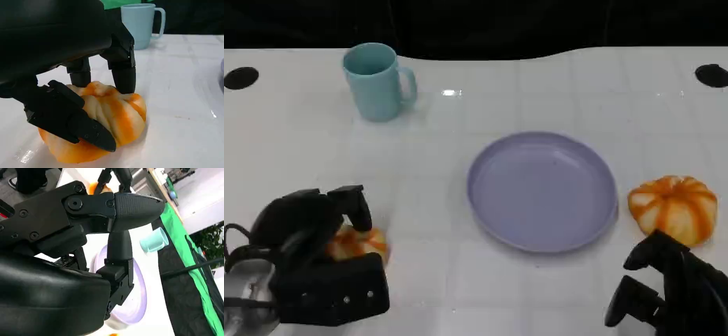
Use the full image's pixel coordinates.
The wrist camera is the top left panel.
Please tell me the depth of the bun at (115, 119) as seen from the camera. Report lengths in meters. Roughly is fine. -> 0.11
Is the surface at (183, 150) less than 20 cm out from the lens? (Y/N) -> Y
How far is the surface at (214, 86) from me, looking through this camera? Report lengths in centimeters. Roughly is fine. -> 21
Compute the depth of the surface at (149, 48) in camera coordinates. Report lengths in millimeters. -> 353
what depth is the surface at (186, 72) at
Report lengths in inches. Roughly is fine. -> 10
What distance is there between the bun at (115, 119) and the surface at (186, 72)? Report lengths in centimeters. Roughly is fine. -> 19
